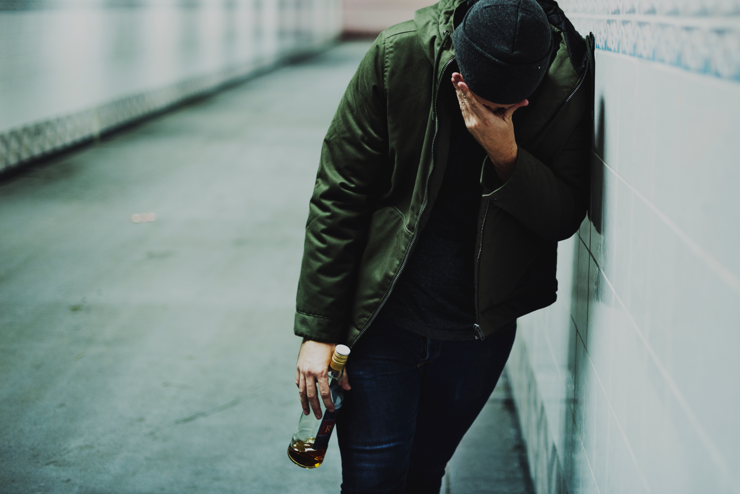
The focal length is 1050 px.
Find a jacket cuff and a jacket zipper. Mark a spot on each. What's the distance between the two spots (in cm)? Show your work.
Jacket cuff: pixel (515, 178), depth: about 204.6 cm
Jacket zipper: pixel (420, 211), depth: about 213.5 cm
Gap across the image: about 19.0 cm
Depth gap = 213.5 - 204.6 = 8.9 cm
Distance = sqrt(gap across the image^2 + depth gap^2) = sqrt(19.0^2 + 8.9^2) = 21.0 cm
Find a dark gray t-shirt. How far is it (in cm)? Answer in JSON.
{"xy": [445, 252], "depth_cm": 222.2}
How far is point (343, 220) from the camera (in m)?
2.219
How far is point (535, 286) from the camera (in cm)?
231.9
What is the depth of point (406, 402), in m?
2.286
